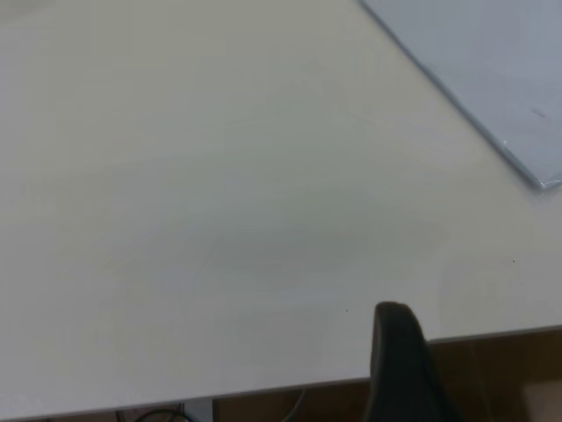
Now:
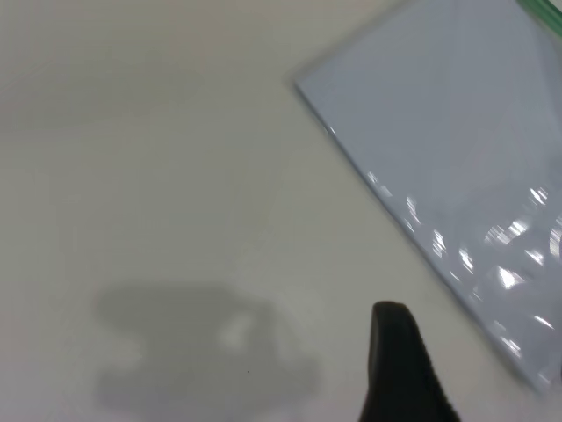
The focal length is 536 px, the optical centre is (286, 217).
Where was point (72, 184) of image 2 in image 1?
[217, 67]
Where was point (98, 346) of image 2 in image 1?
[221, 161]
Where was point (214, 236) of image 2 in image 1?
[310, 103]
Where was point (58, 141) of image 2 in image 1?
[212, 43]
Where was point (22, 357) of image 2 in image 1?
[170, 162]
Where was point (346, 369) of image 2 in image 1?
[404, 196]
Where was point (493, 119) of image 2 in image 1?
[538, 40]
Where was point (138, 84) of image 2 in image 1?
[268, 14]
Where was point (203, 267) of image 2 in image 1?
[299, 121]
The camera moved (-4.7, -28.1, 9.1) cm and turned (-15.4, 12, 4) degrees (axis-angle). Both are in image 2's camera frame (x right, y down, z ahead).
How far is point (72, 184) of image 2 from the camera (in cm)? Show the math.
Match in image 1: (217, 67)
Lens distortion: small
Without the rotation = (217, 67) rotated by (15.4, -12, -4) degrees = (62, -110)
Parallax in y = -110 − 184 = -294 px
Pixels from centre = -110 − 217 = -327 px
Depth = (focal length × move down − pixels from centre × move ahead) ÷ parallax = (536 × (-28.1) − (-327) × 9.1) ÷ (-294) = (-15061.6 − (-2975.7)) ÷ (-294) = -12085.9 ÷ (-294) = 41.1 cm
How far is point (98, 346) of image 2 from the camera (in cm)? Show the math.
Match in image 1: (221, 161)
Lens distortion: small
Without the rotation = (221, 161) rotated by (15.4, -12, -4) degrees = (83, 9)
Parallax in y = 9 − 346 = -337 px
Pixels from centre = 9 − 217 = -208 px
Depth = (focal length × move down − pixels from centre × move ahead) ÷ parallax = (536 × (-28.1) − (-208) × 9.1) ÷ (-337) = (-15061.6 − (-1892.8)) ÷ (-337) = -13168.8 ÷ (-337) = 39.1 cm
